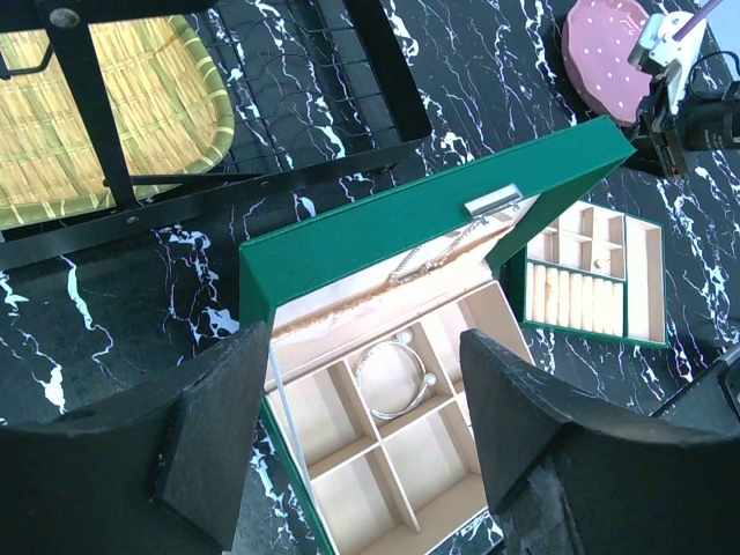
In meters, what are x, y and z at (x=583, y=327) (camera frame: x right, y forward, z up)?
(0.232, 0.491, -0.050)

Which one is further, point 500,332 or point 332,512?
point 500,332

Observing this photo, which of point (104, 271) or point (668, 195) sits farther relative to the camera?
point (668, 195)

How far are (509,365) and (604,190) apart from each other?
1.780 feet

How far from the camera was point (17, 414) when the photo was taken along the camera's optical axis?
309mm

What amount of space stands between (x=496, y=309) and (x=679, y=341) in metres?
0.325

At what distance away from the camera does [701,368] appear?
22.76 inches

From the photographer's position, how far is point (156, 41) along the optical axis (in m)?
0.344

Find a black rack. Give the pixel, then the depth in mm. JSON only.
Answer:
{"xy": [348, 104], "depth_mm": 448}

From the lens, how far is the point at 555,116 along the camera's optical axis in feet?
1.822

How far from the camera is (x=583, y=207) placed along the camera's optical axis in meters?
0.527

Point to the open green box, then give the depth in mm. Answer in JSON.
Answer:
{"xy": [382, 226], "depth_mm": 193}

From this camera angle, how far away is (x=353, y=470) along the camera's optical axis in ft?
1.258

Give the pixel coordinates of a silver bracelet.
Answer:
[396, 375]

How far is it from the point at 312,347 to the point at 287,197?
152mm

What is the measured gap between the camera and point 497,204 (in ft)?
0.688

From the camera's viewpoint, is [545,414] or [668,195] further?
[668,195]

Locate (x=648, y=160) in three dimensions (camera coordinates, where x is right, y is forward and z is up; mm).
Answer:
(306, 494, 135)

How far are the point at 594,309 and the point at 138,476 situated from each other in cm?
52.1

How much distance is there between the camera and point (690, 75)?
41.8 centimetres
